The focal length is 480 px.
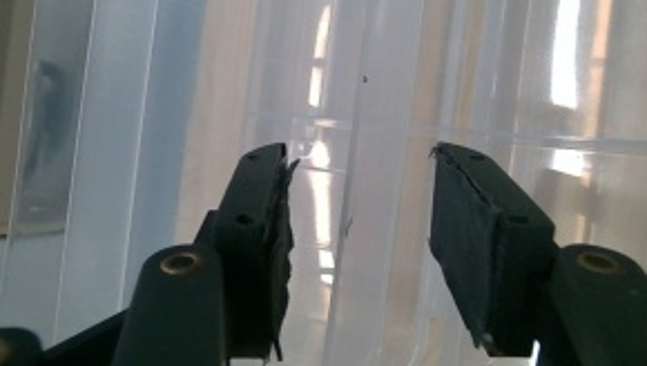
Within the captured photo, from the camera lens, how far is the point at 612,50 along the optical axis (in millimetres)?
234

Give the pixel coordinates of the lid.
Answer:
[364,56]

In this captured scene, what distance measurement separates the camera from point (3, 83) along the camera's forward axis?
3.628 ft

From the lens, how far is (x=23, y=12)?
111.9 centimetres

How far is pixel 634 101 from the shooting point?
230 millimetres

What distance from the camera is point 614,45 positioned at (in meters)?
0.234
